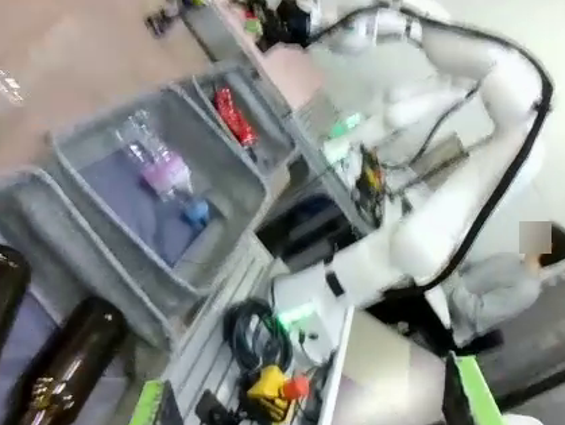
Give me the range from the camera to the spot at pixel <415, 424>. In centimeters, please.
100 cm
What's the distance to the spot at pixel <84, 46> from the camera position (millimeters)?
690 mm
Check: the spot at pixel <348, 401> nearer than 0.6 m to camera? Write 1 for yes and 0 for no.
0
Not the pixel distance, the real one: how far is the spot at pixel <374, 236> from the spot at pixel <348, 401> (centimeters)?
34 cm
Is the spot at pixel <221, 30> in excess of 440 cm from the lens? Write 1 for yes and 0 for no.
0
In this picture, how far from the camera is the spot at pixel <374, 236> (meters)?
0.93 m
